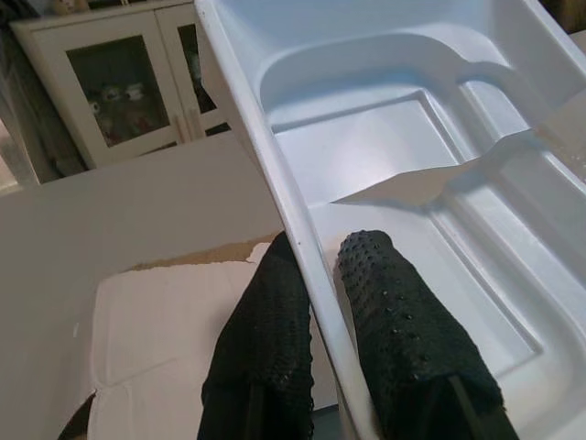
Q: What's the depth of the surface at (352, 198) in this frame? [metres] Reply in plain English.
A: The surface at (352, 198) appears at a camera distance of 0.129 metres.
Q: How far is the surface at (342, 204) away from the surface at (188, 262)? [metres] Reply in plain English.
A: From the surface at (342, 204) to the surface at (188, 262) it is 0.192 metres.
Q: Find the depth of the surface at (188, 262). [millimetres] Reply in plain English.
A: The camera sees the surface at (188, 262) at a depth of 286 millimetres.
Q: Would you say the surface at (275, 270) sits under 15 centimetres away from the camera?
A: Yep.
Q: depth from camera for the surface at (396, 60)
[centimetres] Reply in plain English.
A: In this image, the depth of the surface at (396, 60) is roughly 14.8 centimetres.
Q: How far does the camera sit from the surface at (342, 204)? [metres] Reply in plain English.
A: The surface at (342, 204) has a depth from the camera of 0.127 metres.
